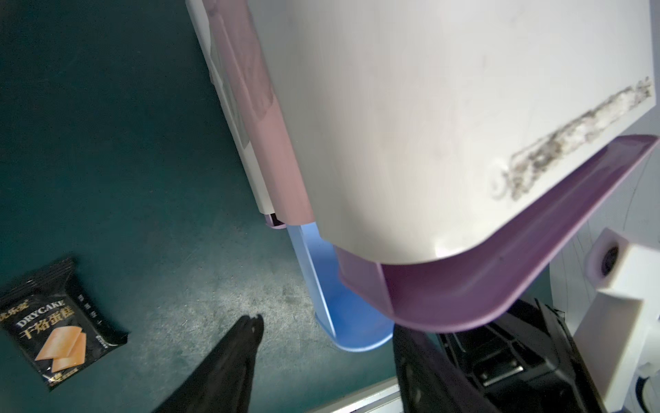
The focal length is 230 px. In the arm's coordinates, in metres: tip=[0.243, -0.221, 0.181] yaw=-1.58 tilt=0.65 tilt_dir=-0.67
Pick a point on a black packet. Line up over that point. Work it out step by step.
Black packet: pixel (58, 329)
Where the gripper would land: (260, 257)
Offset right in the image ≈ -0.153 m
Offset up in the image ≈ -0.038 m
Image right, in the arm's axes = (cos(yaw), sin(yaw)) = (cos(-1.58), sin(-1.58)) = (-0.009, -1.000)
Image up, in the arm's axes = (-sin(yaw), cos(yaw)) = (1.000, -0.009)
Move = offset right × image right + offset up × image up = -0.153 × (-0.009, -1.000) + (-0.038) × (1.000, -0.009) = (-0.037, 0.153) m
Goal = tip + move = (0.243, -0.221) + (-0.037, 0.153) = (0.206, -0.068) m
Length of the move = √((-0.037)² + 0.153²) = 0.157 m
Already lined up (within 0.02 m)? 0.157 ≥ 0.02, so no
